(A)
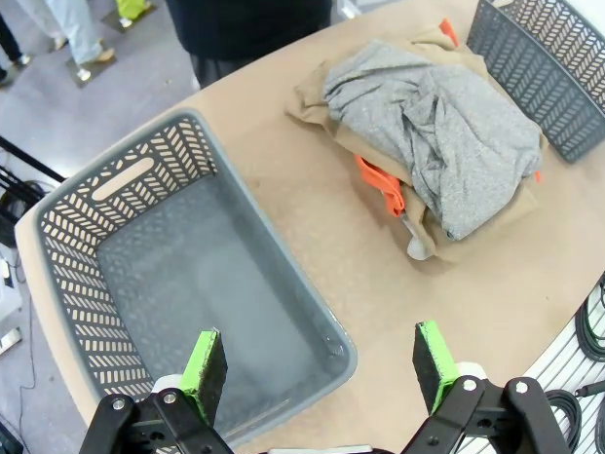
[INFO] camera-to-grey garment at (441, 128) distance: 14 in
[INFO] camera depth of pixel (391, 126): 14 in
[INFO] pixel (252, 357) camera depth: 15 in
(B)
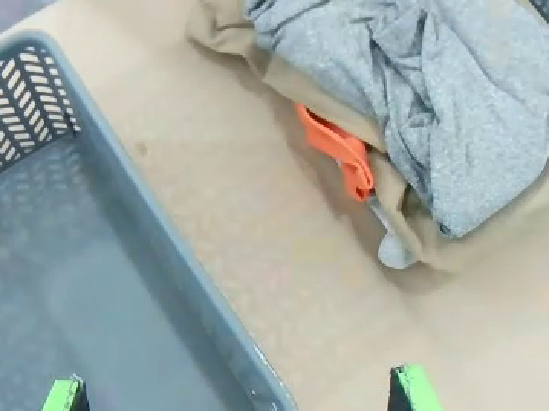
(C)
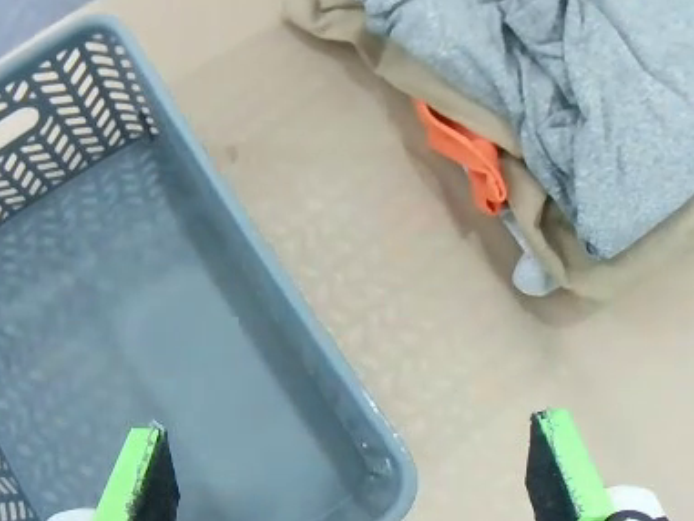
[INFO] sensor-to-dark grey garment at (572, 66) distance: 13 in
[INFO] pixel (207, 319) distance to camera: 16 in
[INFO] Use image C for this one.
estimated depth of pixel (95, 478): 15 in
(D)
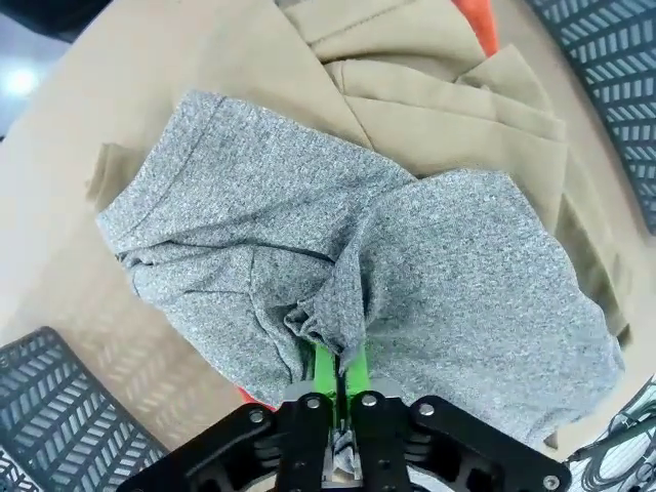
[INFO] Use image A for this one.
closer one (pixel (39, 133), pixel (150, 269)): pixel (150, 269)
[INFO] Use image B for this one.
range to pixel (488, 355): 16 in
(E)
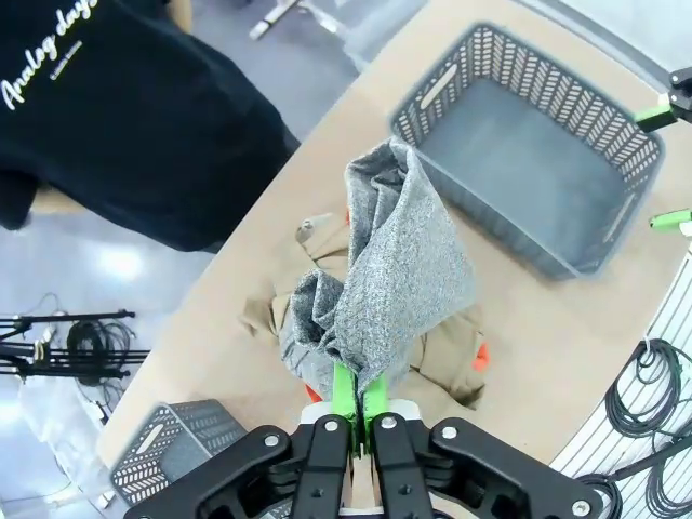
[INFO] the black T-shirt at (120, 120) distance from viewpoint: 17 in
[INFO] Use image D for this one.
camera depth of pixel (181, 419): 11 in
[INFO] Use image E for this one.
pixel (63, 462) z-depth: 65 in
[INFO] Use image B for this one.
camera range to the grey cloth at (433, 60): 14 in
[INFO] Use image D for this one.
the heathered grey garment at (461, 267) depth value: 5 in
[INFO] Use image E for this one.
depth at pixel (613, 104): 15 in
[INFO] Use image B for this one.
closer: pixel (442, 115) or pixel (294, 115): pixel (442, 115)
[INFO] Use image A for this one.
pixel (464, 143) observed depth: 13 in
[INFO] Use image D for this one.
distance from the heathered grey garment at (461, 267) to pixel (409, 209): 1 in
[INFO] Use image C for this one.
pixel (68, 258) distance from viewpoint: 16 in
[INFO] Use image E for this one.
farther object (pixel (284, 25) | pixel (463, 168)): pixel (284, 25)
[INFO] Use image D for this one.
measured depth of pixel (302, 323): 5 in
